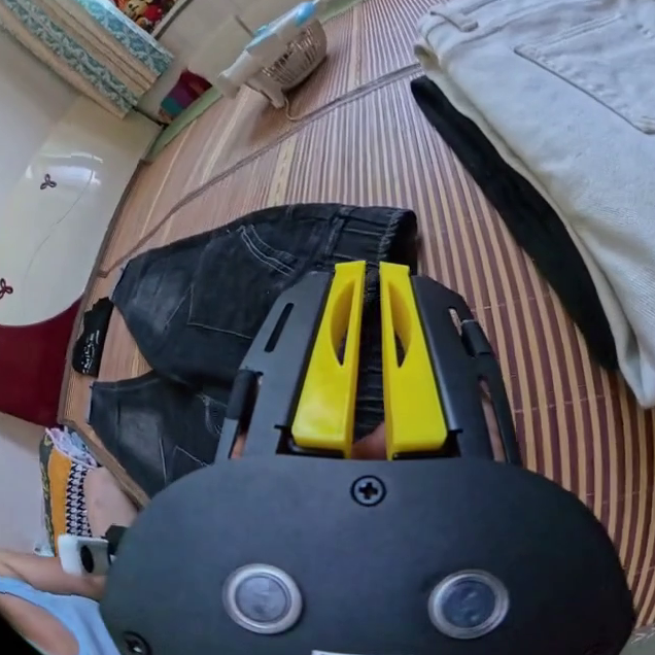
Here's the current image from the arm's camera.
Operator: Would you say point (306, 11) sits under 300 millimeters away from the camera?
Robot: No
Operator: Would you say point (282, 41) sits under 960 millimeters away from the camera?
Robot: Yes
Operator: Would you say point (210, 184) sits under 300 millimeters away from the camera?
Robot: No
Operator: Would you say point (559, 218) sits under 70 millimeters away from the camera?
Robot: No
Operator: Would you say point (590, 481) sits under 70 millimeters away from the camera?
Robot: No
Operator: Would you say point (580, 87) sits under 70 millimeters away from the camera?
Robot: No
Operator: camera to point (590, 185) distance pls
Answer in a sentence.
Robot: Point (590, 185) sits about 104 millimeters away.
